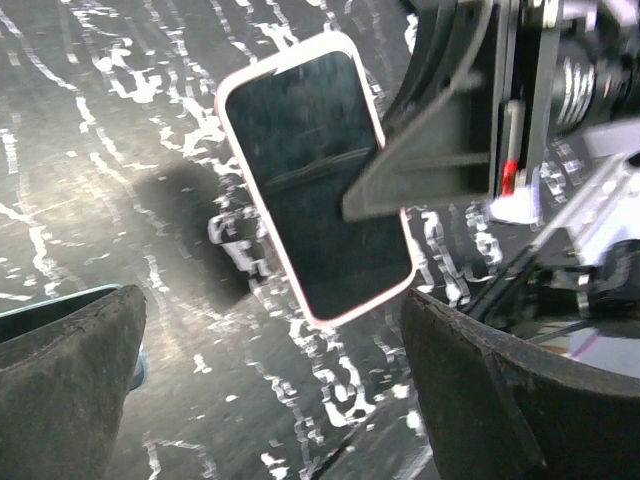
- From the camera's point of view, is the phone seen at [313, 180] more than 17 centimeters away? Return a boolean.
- true
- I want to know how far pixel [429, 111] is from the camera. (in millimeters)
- around 219 millimeters
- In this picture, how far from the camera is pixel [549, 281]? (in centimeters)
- around 48.9 centimeters
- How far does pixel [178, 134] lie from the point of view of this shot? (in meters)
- around 0.301 meters
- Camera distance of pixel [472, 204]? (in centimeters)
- around 48.0 centimeters
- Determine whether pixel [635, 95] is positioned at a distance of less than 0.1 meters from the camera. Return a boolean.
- false
